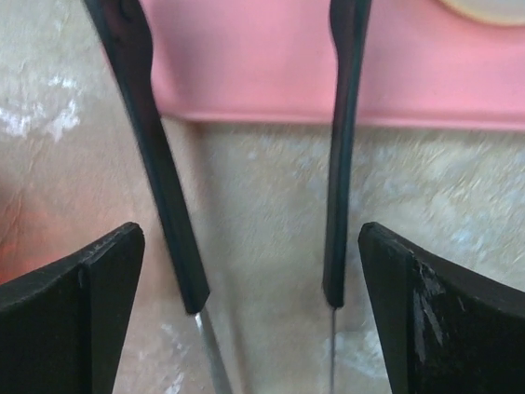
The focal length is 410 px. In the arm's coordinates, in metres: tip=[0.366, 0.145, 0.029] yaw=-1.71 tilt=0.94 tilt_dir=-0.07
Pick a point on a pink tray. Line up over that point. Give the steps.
Pink tray: at (460, 74)
Going straight down, the gripper lands at: (254, 228)
Offset right in the picture ≈ 0.080 m
Offset up in the picture ≈ 0.059 m
Picture right, in the arm's axes = (cos(yaw), sin(yaw)) = (cos(-1.71), sin(-1.71)) = (-0.139, -0.990)
Picture up, in the arm's axes = (-sin(yaw), cos(yaw)) = (0.990, -0.139)
Move = offset right × picture right + offset up × picture up = 0.080 × (-0.139, -0.990) + 0.059 × (0.990, -0.139) = (0.047, -0.087) m
Goal = tip + move = (0.366, 0.145) + (0.047, -0.087) = (0.413, 0.058) m
Distance to move = √(0.047² + (-0.087)²) = 0.099 m
Lined up already (within 0.02 m)? 0.099 ≥ 0.02, so no
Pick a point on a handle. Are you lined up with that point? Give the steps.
Handle: at (112, 1)
Going straight down, the gripper lands at: (254, 228)
Offset right in the picture ≈ -0.042 m
Offset up in the picture ≈ 0.075 m
Picture right, in the arm's axes = (cos(yaw), sin(yaw)) = (cos(-1.71), sin(-1.71)) = (-0.139, -0.990)
Picture up, in the arm's axes = (-sin(yaw), cos(yaw)) = (0.990, -0.139)
Move = offset right × picture right + offset up × picture up = -0.042 × (-0.139, -0.990) + 0.075 × (0.990, -0.139) = (0.080, 0.031) m
Goal = tip + move = (0.366, 0.145) + (0.080, 0.031) = (0.446, 0.176) m
Distance to move = √(0.080² + 0.031²) = 0.086 m
Lined up (within 0.02 m)? 0.086 ≥ 0.02, so no
